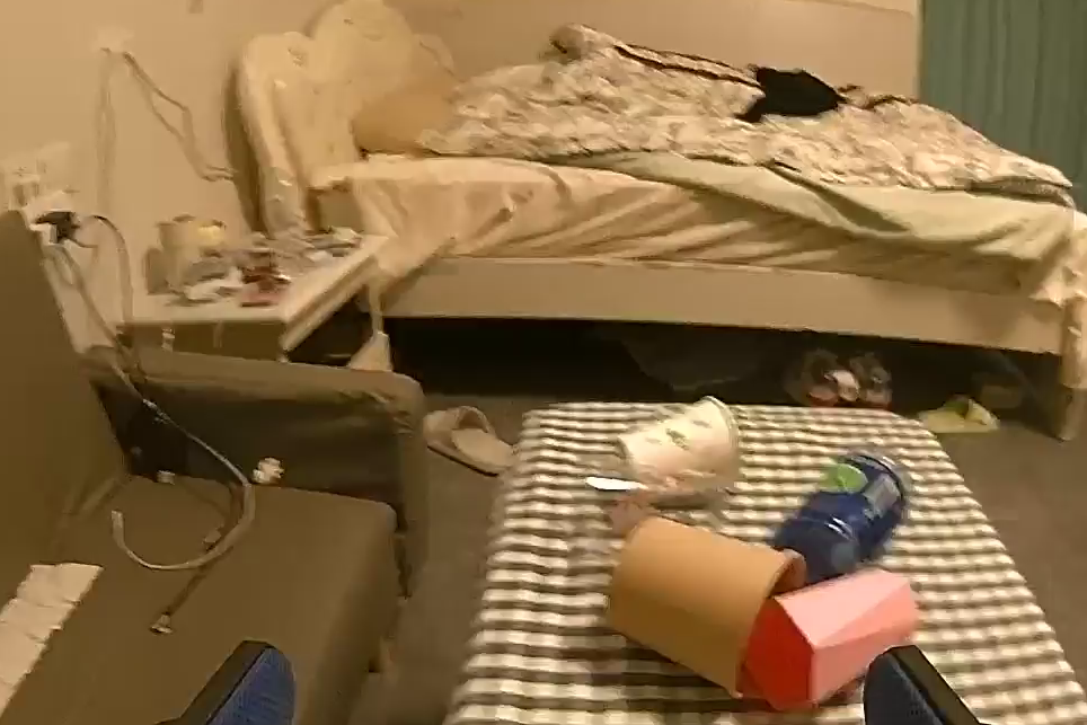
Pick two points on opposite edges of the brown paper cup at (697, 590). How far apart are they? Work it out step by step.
Real size ≈ 7.2 cm
Edge pixels: (663, 655), (726, 536)
Size in pixels = √((726 − 663)² + (655 − 536)²) = 135 px
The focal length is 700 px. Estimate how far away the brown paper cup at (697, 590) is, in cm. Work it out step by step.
Depth = focal length × real size / size in pixels = 700 × 7.2 / 135 = 37.3 cm
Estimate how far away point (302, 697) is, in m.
0.627
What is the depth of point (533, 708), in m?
0.367
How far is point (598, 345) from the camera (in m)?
1.915
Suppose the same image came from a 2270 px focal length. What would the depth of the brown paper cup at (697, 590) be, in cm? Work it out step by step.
Depth = focal length × real size / size in pixels = 2270 × 7.2 / 135 = 121.1 cm
